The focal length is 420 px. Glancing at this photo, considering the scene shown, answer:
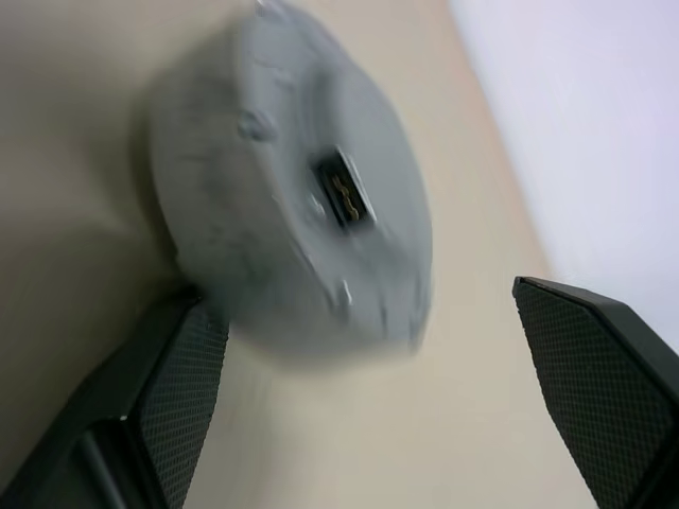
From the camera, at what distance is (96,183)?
82mm

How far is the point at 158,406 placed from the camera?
0.062 metres

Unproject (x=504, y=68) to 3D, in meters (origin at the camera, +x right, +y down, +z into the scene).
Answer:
(0.200, -0.230, 0.501)

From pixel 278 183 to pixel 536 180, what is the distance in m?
0.593

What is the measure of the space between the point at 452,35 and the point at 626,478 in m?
0.502

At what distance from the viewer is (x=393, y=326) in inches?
3.64

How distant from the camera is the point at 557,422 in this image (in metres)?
0.084

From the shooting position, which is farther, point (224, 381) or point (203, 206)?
point (224, 381)

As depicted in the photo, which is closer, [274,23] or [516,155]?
[274,23]

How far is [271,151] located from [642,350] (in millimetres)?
66

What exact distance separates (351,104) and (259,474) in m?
0.086

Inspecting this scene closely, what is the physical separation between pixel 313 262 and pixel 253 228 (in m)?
0.012

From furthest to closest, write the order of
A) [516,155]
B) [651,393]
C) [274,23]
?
[516,155] → [274,23] → [651,393]

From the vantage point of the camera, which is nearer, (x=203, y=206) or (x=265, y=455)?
(x=203, y=206)

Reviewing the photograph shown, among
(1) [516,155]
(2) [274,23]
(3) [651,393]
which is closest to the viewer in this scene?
(3) [651,393]

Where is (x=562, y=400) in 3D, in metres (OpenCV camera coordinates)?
(0.044, 0.028, 0.081)

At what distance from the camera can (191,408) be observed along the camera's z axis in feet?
0.240

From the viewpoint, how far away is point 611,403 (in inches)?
2.63

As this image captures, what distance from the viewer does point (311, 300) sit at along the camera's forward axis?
74mm

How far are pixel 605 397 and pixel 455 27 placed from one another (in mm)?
522

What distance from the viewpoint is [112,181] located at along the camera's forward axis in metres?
0.084

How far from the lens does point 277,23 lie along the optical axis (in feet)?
0.282

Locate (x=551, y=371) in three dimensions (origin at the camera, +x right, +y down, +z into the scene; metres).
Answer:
(0.044, 0.024, 0.086)
